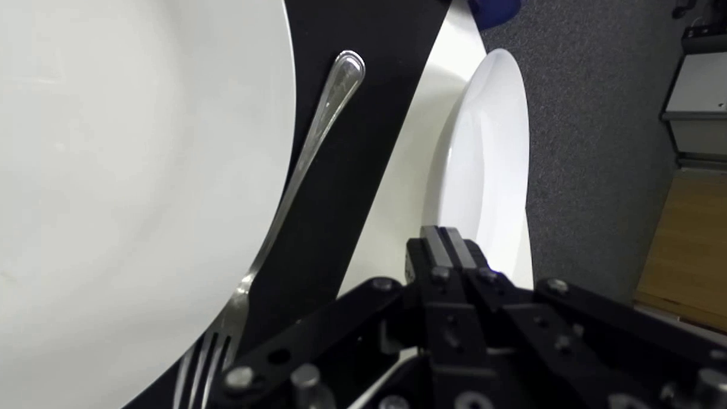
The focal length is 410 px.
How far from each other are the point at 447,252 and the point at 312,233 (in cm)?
8.6

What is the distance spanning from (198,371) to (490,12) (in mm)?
257

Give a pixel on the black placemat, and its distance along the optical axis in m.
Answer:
[367, 126], 0.224 m

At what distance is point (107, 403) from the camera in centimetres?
14.5

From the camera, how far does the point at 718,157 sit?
2.891 m

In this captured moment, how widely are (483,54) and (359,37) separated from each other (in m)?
0.108

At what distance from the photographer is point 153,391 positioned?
172 mm

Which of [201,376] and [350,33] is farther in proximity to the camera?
[350,33]

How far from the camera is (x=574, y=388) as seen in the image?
0.075 meters

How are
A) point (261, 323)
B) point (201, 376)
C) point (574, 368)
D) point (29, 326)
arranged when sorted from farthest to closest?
point (261, 323) → point (201, 376) → point (29, 326) → point (574, 368)

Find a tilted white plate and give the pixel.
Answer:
(500, 138)

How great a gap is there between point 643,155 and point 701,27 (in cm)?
95.5

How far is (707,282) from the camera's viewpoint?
2.803 meters

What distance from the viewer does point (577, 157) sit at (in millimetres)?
2088

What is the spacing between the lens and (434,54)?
246 millimetres

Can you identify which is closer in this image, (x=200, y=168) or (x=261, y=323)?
(x=200, y=168)

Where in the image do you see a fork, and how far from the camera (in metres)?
(319,129), 0.202 metres

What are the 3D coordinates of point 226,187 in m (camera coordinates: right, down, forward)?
(-0.054, -0.007, 0.162)

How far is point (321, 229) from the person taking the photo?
21.6 centimetres

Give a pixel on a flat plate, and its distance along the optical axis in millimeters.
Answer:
(133, 150), 147 millimeters

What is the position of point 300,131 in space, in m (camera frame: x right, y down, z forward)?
(-0.031, -0.035, 0.197)
